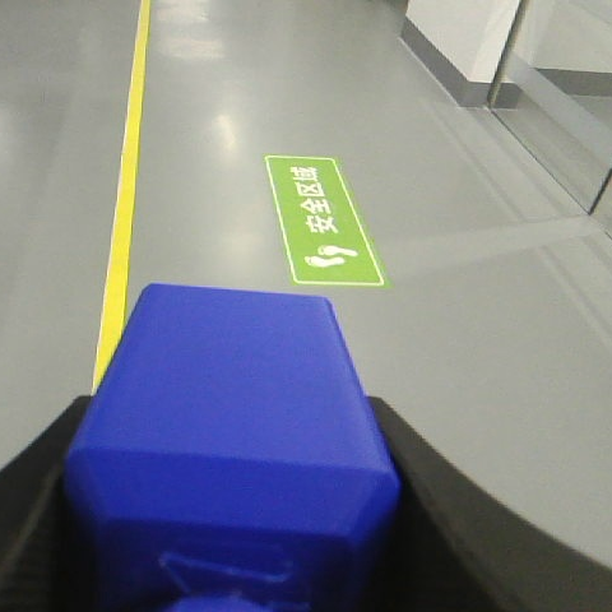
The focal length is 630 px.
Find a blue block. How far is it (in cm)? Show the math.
Position in the image: (232, 422)
Edges: (70, 447), (386, 447)
Apparent size = 386 - 70 = 316 px
True size ≈ 4.7 cm
Depth = focal length × true size / apparent size = 630 × 4.7 / 316 = 9.4 cm
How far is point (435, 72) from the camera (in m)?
3.213
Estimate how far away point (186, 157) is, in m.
2.304
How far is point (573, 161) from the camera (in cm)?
246.3
